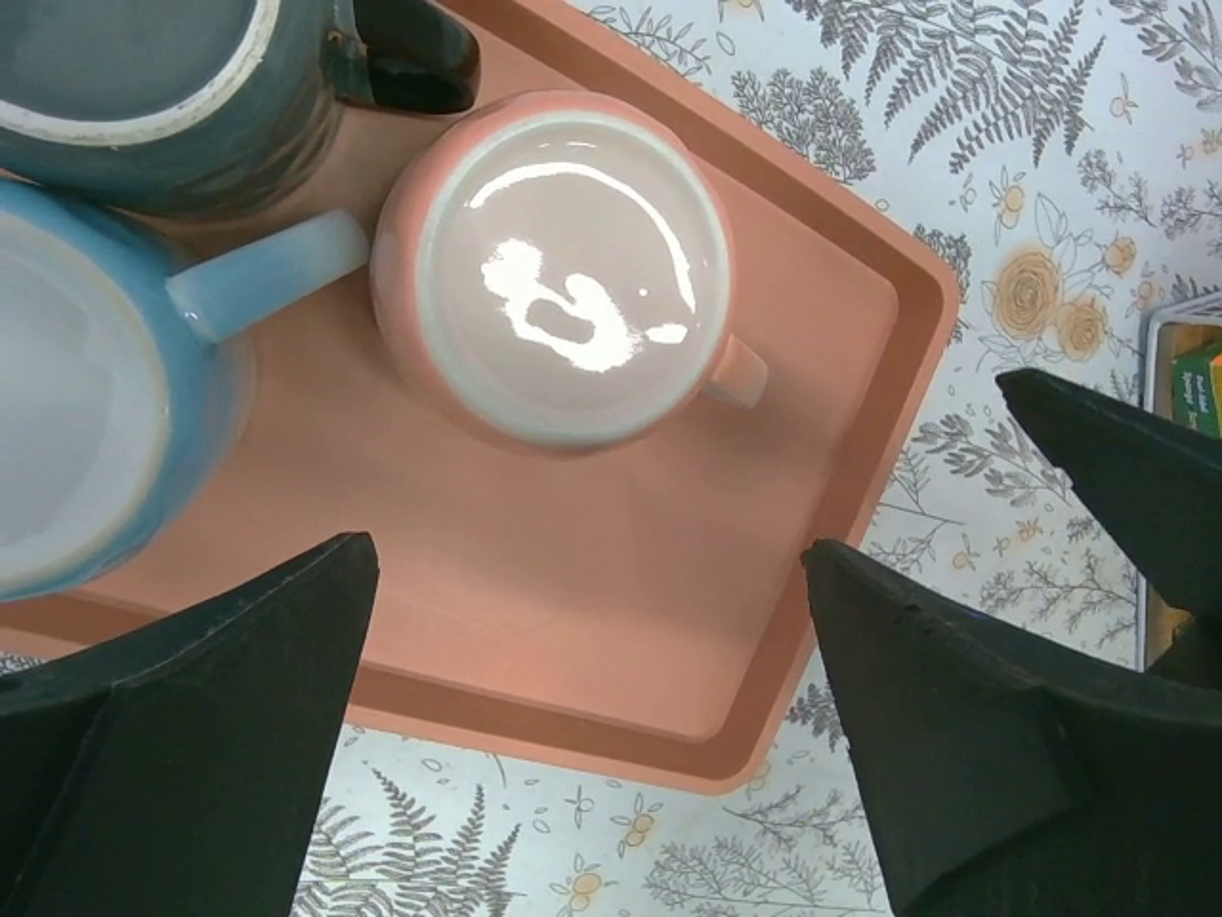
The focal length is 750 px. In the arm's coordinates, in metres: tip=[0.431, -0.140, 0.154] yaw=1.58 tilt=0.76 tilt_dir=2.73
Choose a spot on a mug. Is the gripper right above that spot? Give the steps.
Mug: at (554, 258)
Going straight down, the gripper lands at: (470, 456)
Offset right in the picture ≈ 0.001 m
Offset up in the picture ≈ 0.059 m
Picture right, in the arm's axes = (cos(yaw), sin(yaw)) = (cos(1.58), sin(1.58)) = (-0.009, 1.000)
Picture up, in the arm's axes = (-sin(yaw), cos(yaw)) = (-1.000, -0.009)
Move = offset right · picture right + offset up · picture up = 0.001 · (-0.009, 1.000) + 0.059 · (-1.000, -0.009) = (-0.059, 0.000) m
New position = tip + move = (0.431, -0.140) + (-0.059, 0.000) = (0.372, -0.140) m
Distance to move = √((-0.059)² + 0.000²) = 0.059 m
Lined up (within 0.02 m)? 0.059 ≥ 0.02, so no
